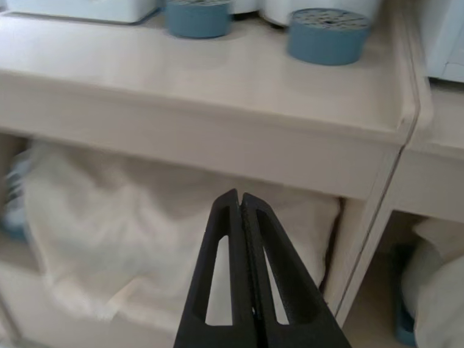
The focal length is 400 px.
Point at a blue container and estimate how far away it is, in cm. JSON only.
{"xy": [328, 30], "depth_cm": 55.2}
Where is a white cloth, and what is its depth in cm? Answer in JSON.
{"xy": [117, 207], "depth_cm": 82.8}
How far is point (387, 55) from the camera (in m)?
0.605
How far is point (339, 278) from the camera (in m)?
0.612
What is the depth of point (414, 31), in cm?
62.5
